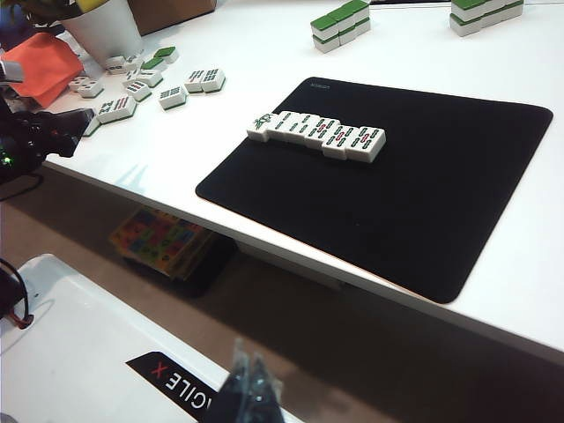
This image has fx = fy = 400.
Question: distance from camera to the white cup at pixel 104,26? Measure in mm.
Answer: 873 mm

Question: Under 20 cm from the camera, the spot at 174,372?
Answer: no

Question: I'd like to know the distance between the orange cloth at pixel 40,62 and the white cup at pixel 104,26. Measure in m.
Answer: 0.165 m

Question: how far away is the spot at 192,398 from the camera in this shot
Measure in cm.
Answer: 38.2 cm

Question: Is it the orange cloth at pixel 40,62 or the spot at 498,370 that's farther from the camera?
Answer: the spot at 498,370

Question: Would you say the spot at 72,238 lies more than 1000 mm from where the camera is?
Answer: yes

